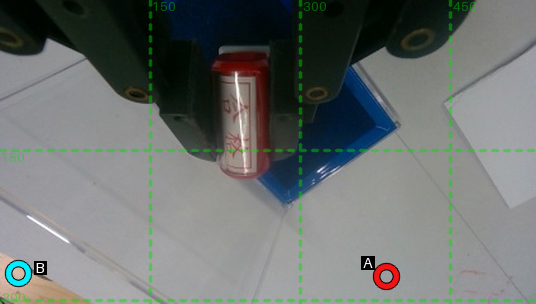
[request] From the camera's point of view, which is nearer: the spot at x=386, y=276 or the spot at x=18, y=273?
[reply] The spot at x=386, y=276
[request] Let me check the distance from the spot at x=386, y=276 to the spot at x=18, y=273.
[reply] 34.4 cm
